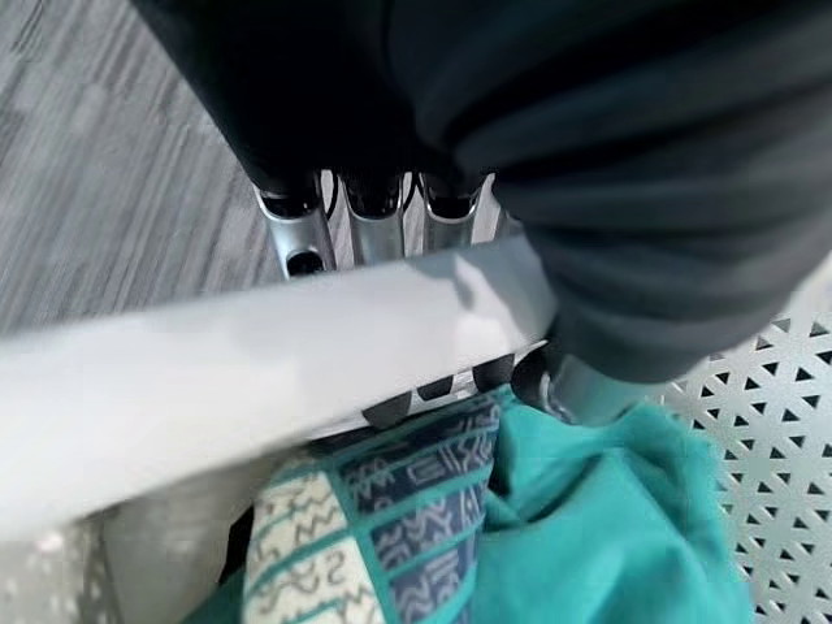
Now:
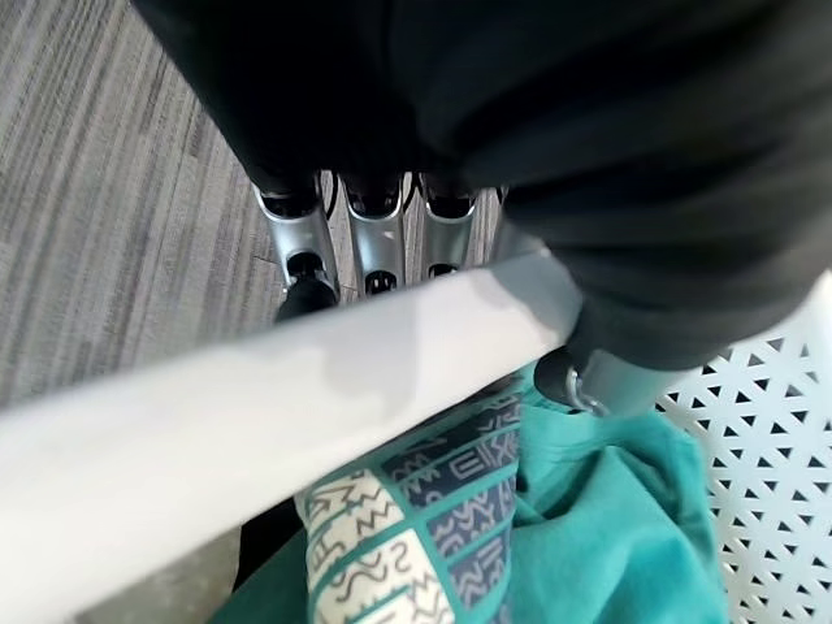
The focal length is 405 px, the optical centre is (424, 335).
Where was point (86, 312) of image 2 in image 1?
hidden
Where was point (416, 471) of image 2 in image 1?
moved
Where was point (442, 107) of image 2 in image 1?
on the gripper
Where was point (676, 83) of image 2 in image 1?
on the gripper
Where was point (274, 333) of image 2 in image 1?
moved
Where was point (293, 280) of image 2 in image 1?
on the gripper
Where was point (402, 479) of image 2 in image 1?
moved
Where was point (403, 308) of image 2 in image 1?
moved
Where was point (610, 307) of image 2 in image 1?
on the gripper
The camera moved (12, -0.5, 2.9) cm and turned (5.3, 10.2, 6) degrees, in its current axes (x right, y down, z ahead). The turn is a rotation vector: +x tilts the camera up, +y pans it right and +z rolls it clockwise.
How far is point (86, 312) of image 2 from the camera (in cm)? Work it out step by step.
Match in image 1: hidden, so can't triangulate
Depth by eye: about 51.8 cm
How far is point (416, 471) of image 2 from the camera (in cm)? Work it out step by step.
Match in image 1: it moved, so can't triangulate
Depth by eye: about 9.0 cm
